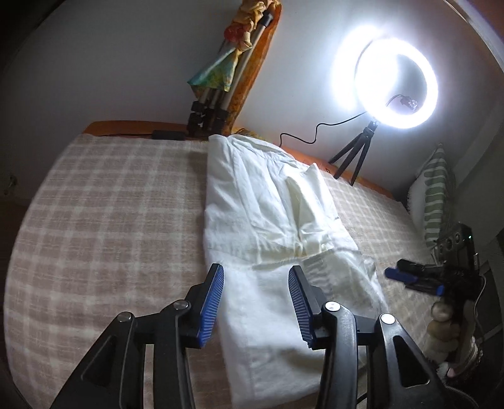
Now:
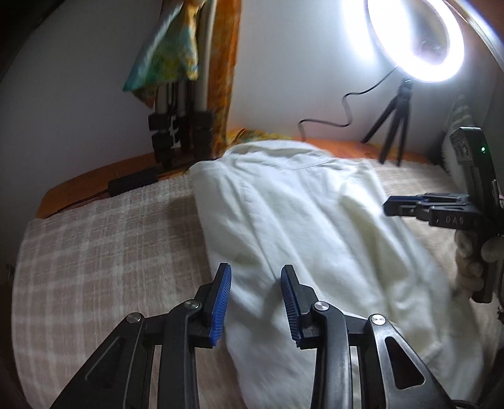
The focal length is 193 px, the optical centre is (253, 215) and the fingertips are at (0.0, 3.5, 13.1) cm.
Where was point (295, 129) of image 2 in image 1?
[277, 138]
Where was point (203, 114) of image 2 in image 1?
[224, 111]
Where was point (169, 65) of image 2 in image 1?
[216, 78]
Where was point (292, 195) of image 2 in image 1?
[259, 168]
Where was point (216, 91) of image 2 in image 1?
[235, 100]
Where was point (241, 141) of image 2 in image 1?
[239, 134]
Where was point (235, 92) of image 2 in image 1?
[245, 104]
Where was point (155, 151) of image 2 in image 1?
[188, 123]
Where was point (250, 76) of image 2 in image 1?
[258, 97]
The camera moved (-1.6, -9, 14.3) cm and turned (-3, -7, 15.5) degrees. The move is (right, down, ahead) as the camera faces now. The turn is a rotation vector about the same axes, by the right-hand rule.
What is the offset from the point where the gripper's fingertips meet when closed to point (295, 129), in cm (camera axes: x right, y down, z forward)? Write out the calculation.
In image 1: (277, 138)
Lens distortion: too large to triangulate
Estimated depth ~ 30.8 cm
Right of the camera ~ 7.4 cm
Down from the camera ~ -15.1 cm
Offset = (right, down, depth) - fingertips = (7.4, -15.1, 30.8) - (0.0, 3.5, 13.1) = (7.4, -18.6, 17.7) cm
Between the fingers? no
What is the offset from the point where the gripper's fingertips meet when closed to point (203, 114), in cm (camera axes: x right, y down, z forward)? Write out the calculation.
In image 1: (224, 111)
Lens distortion: too large to triangulate
Estimated depth ~ 19.5 cm
Right of the camera ~ -5.7 cm
Down from the camera ~ -11.7 cm
Offset = (right, down, depth) - fingertips = (-5.7, -11.7, 19.5) - (0.0, 3.5, 13.1) = (-5.7, -15.2, 6.4) cm
Between the fingers? no
